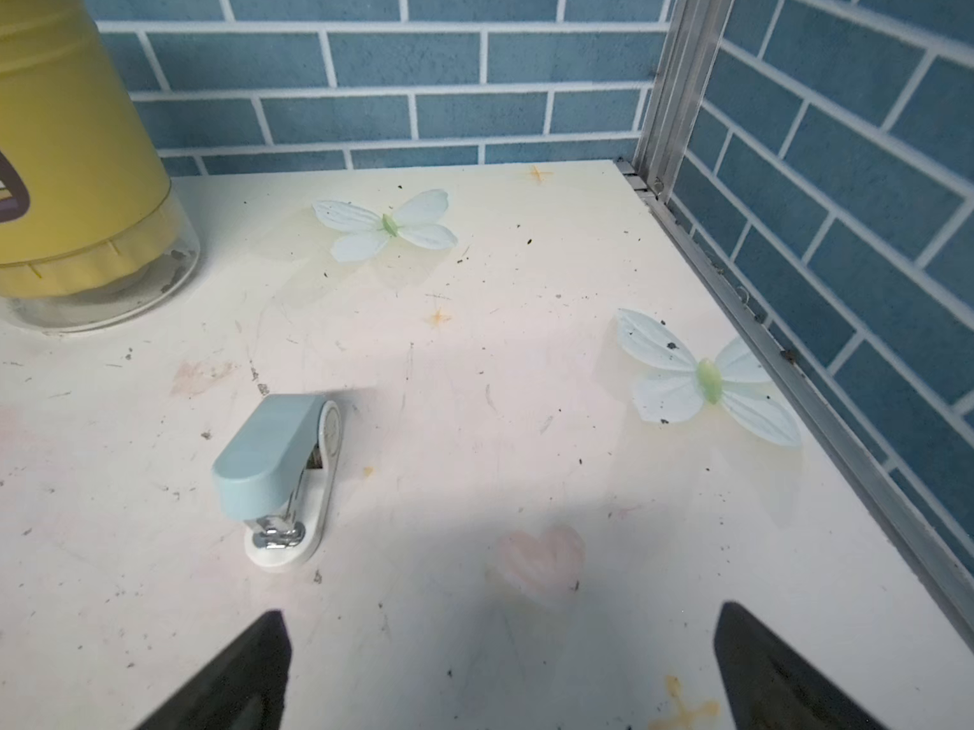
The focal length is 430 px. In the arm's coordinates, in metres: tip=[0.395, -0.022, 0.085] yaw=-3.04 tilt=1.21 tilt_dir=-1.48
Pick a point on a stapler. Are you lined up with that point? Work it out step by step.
Stapler: pixel (274, 469)
Where the gripper would land if lowered straight down: (485, 692)
Offset right in the picture ≈ -0.073 m
Offset up in the picture ≈ 0.050 m
Picture right, in the arm's axes = (cos(yaw), sin(yaw)) = (cos(-3.04), sin(-3.04)) = (-0.995, -0.101)
Picture up, in the arm's axes = (-sin(yaw), cos(yaw)) = (0.101, -0.995)
Move = offset right × picture right + offset up × picture up = -0.073 × (-0.995, -0.101) + 0.050 × (0.101, -0.995) = (0.078, -0.042) m
Target = tip + move = (0.395, -0.022) + (0.078, -0.042) = (0.473, -0.064) m
Length of the move = √(0.078² + (-0.042)²) = 0.089 m
Lined up (within 0.02 m)? 0.089 ≥ 0.02, so no
